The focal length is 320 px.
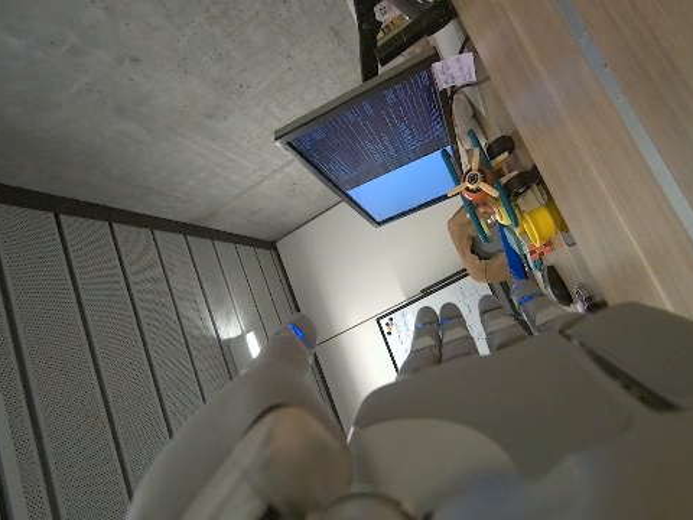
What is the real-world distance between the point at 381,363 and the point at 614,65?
2.211 metres

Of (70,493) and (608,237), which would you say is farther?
(70,493)

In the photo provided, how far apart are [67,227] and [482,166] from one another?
1623 mm

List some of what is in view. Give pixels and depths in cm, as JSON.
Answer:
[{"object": "pale strip", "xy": [660, 169], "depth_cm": 22.3}]

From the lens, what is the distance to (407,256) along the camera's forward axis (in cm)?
228.0

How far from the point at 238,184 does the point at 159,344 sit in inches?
33.22

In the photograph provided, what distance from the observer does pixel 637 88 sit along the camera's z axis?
21.6cm

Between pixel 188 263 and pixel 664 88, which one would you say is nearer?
pixel 664 88

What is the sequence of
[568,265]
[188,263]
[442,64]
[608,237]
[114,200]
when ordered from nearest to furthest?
[608,237] < [442,64] < [568,265] < [114,200] < [188,263]

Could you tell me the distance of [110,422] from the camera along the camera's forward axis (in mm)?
1243

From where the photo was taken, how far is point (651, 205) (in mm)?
249

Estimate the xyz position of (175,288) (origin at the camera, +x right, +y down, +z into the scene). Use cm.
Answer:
(-85.4, 13.7, 175.7)

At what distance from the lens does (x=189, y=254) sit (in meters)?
1.948

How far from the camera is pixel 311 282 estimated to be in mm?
2585

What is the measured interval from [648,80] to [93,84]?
4.560 feet

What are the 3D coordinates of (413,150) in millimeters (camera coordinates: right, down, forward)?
(185, -267, 851)

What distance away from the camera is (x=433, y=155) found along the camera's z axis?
89.0 cm

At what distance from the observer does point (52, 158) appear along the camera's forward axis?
1.313 metres
